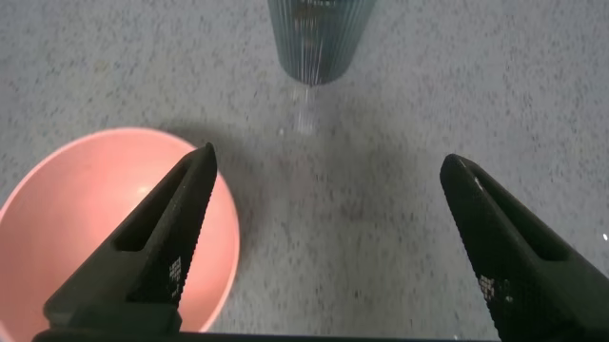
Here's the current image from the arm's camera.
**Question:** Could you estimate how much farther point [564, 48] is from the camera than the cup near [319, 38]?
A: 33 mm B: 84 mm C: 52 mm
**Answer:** B

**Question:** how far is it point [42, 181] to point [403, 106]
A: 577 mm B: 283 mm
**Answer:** B

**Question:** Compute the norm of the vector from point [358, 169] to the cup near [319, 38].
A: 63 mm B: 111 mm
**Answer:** B

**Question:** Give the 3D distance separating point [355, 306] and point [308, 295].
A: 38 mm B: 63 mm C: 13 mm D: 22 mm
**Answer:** A

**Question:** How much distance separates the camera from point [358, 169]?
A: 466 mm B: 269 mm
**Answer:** B

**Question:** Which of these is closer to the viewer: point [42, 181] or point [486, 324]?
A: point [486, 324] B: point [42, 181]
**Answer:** B

